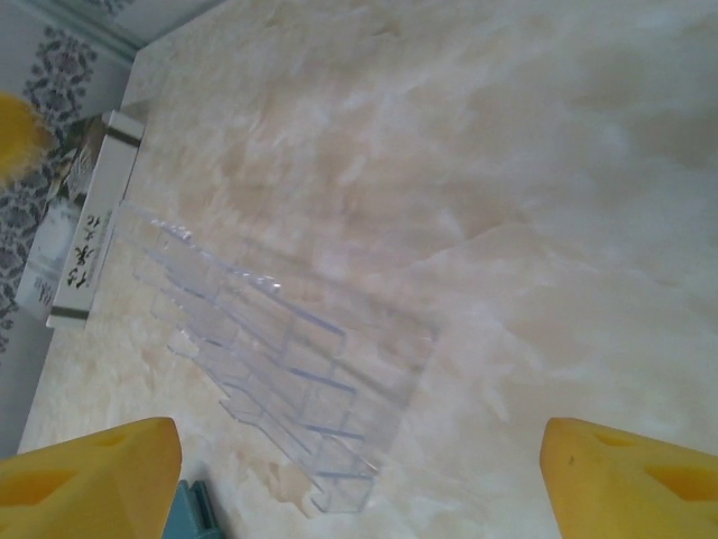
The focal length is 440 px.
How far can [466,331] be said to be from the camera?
0.726 feet

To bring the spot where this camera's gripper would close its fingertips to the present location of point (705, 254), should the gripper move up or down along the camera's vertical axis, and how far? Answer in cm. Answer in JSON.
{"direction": "up", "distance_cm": 4.3}

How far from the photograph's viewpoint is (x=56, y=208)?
59.3 cm

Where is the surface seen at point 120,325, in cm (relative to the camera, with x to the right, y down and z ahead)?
(-26.0, 5.5, 47.7)

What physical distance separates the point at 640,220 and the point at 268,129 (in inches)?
11.57

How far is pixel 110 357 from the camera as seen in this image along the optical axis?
0.475 m

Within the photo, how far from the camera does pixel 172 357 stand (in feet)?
1.290

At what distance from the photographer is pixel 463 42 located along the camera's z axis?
26.4cm

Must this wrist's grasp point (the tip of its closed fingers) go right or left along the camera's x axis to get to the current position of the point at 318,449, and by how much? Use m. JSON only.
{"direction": "left", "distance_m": 0.025}

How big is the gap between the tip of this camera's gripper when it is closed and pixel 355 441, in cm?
16.6

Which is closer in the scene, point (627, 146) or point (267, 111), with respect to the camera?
point (627, 146)

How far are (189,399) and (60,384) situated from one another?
305mm

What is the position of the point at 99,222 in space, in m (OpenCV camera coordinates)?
(-0.319, -0.063, 0.537)

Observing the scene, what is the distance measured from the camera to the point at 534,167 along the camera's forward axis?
21.8 cm

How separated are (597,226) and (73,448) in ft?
0.658

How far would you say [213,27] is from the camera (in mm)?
501

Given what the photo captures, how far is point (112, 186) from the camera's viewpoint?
54.3 cm

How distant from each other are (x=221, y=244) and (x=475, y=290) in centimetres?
24.3

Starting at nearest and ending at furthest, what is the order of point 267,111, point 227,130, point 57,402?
1. point 267,111
2. point 227,130
3. point 57,402

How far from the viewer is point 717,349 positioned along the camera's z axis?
0.518ft

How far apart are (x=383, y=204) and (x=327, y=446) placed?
0.149m

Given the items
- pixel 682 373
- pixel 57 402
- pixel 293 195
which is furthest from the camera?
pixel 57 402

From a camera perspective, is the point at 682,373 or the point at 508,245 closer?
the point at 682,373

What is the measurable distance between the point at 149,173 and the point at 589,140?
1.572 ft

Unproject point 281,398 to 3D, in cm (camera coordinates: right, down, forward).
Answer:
(-5.2, 8.3, 29.5)

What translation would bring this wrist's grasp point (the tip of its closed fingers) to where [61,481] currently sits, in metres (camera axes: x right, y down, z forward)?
(-0.048, -0.002, -0.024)

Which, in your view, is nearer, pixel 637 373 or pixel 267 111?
pixel 637 373
